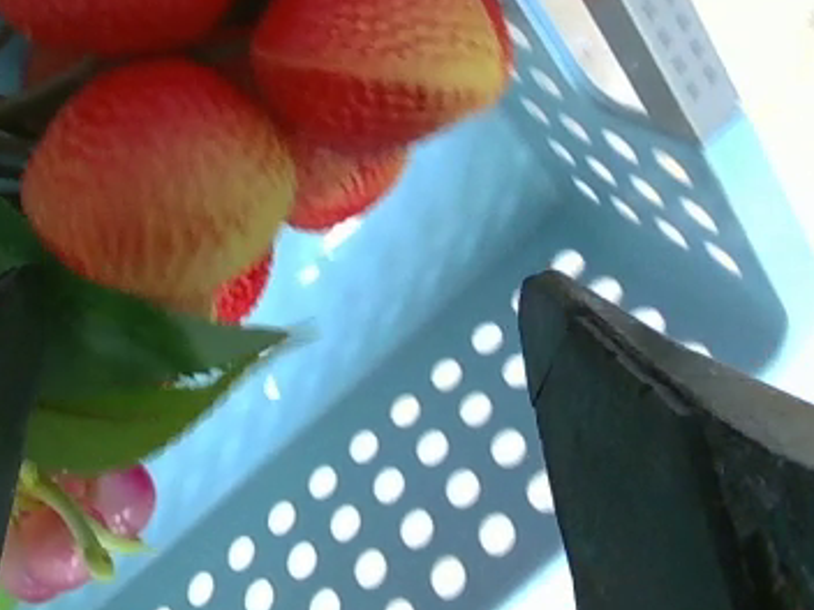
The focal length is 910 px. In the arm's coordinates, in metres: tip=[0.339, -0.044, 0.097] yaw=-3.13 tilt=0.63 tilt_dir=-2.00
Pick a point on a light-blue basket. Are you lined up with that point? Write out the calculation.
Light-blue basket: at (357, 511)
Going straight down, the gripper lands at: (192, 162)
Gap right in the picture ~ 0.034 m
Gap up in the picture ~ -0.089 m
Picture right, in the arm's axes = (cos(yaw), sin(yaw)) = (cos(-3.13), sin(-3.13)) = (-1.000, -0.012)
Picture up, in the arm's axes = (-sin(yaw), cos(yaw)) = (0.012, -1.000)
Move = gap right * picture right + gap up * picture up = 0.034 * (-1.000, -0.012) + (-0.089) * (0.012, -1.000) = (-0.035, 0.089) m
Target = tip + move = (0.339, -0.044) + (-0.035, 0.089) = (0.304, 0.045) m
Distance to move = sqrt((-0.035)**2 + 0.089**2) = 0.096 m
Lined up (within 0.02 m)? 0.096 >= 0.02, so no
